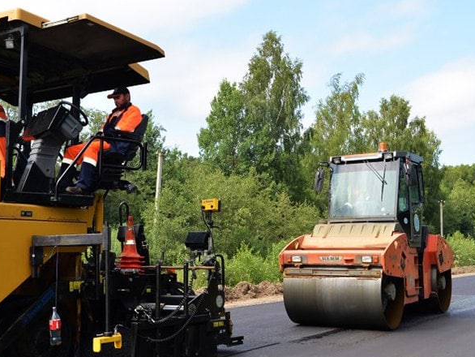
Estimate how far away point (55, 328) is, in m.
5.215
